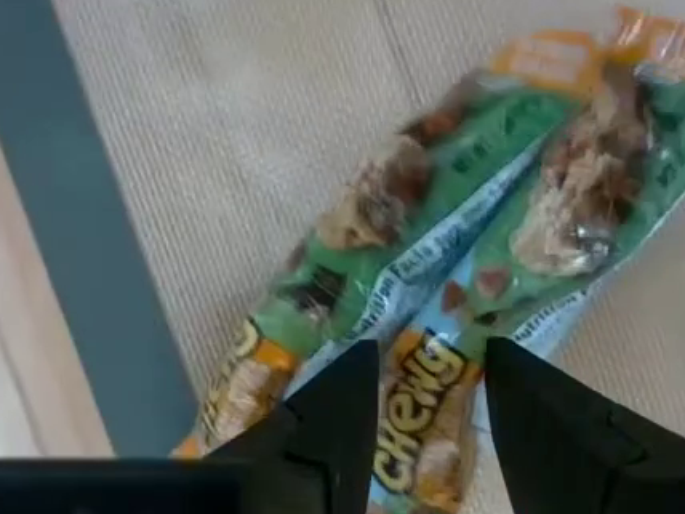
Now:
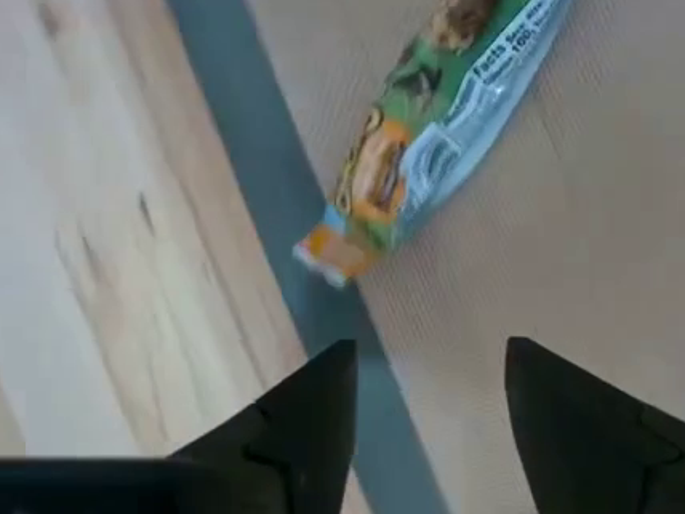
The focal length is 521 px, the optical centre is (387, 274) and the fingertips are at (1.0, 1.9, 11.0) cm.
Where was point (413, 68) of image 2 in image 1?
[305, 273]
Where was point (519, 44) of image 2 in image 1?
[451, 245]
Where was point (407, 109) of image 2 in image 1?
[295, 326]
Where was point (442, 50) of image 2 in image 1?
[349, 246]
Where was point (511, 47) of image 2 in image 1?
[440, 248]
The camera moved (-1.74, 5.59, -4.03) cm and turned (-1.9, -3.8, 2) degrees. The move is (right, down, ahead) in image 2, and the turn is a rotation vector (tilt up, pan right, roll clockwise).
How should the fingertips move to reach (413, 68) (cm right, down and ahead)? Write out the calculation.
Match in image 1: (305, 273)
Lens distortion: small
Without the rotation = (305, 273) rotated by (1.9, 3.8, -2) degrees = (340, 258)
Disparity in y = 258 - 68 = 190 px
Pixels from centre = 258 - 274 = -16 px
Depth = (focal length * move down - pixels from centre * move ahead) / disparity = (521 * 5.59 - (-16) * (-4.03)) / 190 = (2912.39 - 64.48) / 190 = 2847.91 / 190 = 15.0 cm
Right of the camera = (x - centre x) * depth / focal length = (413 - 387) * 15.0 / 521 = 0.7 cm
Down from the camera = (y - centre y) * depth / focal length = (68 - 274) * 15.0 / 521 = -5.9 cm
Offset = (right, down, depth) - fingertips = (0.7, -5.9, 15.0) - (1.0, 1.9, 11.0) = (-0.3, -7.8, 4.0) cm
If I closed now, would that point be between the fingertips? no
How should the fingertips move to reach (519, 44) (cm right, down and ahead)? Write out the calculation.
Match in image 1: (451, 245)
Lens distortion: small
Without the rotation = (451, 245) rotated by (1.9, 3.8, -2) degrees = (485, 224)
Disparity in y = 224 - 44 = 180 px
Pixels from centre = 224 - 274 = -50 px
Depth = (focal length * move down - pixels from centre * move ahead) / disparity = (521 * 5.59 - (-50) * (-4.03)) / 180 = (2912.39 - 201.5) / 180 = 2710.89 / 180 = 15.1 cm
Right of the camera ~ 3.9 cm
Down from the camera ~ -6.8 cm
Offset = (right, down, depth) - fingertips = (3.9, -6.8, 15.1) - (1.0, 1.9, 11.0) = (2.9, -8.7, 4.1) cm
If I closed now, would that point be between the fingertips? no
